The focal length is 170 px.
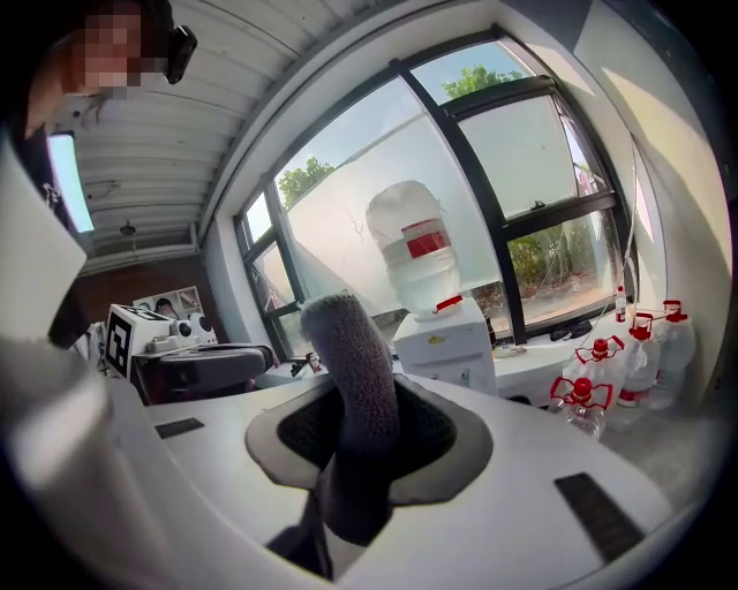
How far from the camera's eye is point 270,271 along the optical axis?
208.4cm

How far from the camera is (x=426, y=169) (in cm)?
97.6

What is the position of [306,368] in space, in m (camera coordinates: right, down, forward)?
(-0.679, 0.821, 1.720)

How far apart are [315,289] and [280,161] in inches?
56.75

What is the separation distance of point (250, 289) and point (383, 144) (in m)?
2.346

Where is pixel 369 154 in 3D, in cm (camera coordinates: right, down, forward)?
(-0.1, -102.6, 111.5)

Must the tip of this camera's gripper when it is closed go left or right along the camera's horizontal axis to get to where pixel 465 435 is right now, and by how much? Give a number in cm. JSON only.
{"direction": "right", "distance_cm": 4.1}

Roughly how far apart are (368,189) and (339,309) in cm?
135.2

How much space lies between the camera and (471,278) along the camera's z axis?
3.342ft

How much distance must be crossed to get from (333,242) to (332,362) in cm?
147.5

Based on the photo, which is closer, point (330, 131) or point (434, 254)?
point (434, 254)

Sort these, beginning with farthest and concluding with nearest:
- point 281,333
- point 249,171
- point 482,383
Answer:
point 281,333, point 249,171, point 482,383

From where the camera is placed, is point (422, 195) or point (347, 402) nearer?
point (347, 402)

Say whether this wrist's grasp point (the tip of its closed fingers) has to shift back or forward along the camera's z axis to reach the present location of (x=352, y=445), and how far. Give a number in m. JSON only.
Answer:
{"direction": "back", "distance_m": 0.031}

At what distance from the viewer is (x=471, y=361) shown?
0.495 m

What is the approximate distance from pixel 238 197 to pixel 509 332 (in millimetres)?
3065

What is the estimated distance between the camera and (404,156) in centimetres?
101.2

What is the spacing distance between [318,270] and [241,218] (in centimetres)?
170.3

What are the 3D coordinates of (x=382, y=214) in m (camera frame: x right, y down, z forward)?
(0.042, -0.256, 0.554)

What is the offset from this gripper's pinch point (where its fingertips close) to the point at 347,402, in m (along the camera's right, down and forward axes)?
(-0.004, 0.002, -0.029)

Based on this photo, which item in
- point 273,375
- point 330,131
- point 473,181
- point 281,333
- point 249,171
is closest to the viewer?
point 473,181

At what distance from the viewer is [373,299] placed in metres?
1.403

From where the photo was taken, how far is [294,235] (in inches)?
65.57

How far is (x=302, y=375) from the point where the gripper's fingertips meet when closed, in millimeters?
1834

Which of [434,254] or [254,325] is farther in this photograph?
[254,325]

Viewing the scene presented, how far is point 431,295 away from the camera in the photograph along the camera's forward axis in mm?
545

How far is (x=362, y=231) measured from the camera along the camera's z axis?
1.299 metres
